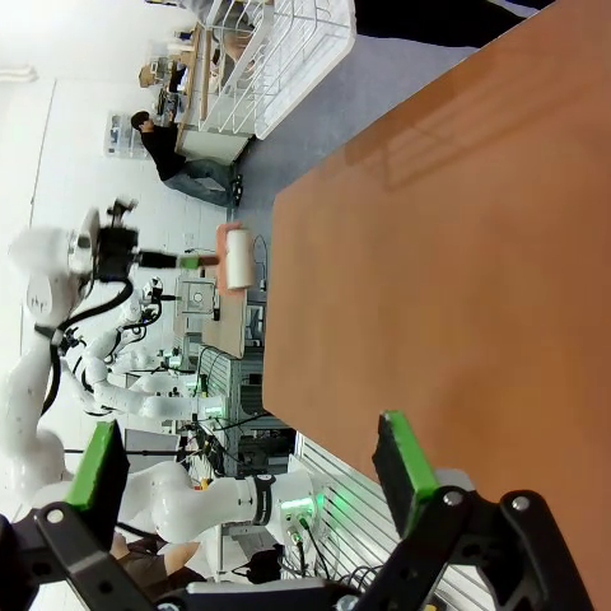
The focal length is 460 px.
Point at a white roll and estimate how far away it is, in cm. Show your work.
Position in the image: (239, 242)
Endpoints: (238, 229), (240, 288)
Apparent span = sqrt((240 - 238)**2 + (288 - 229)**2) = 59 px
True span ~ 10.4 cm
Depth = focal length * true span / apparent span = 460 * 10.4 / 59 = 81.1 cm
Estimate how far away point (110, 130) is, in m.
3.783
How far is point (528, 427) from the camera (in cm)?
40.5
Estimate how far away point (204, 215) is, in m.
4.127
